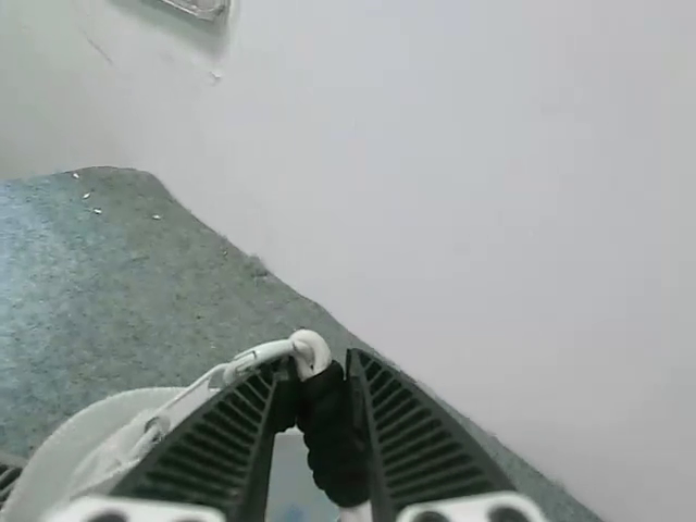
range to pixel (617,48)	36.3 centimetres
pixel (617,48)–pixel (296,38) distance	30.0 centimetres
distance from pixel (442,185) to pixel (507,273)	10.3 centimetres
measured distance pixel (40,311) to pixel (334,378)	43.2 centimetres
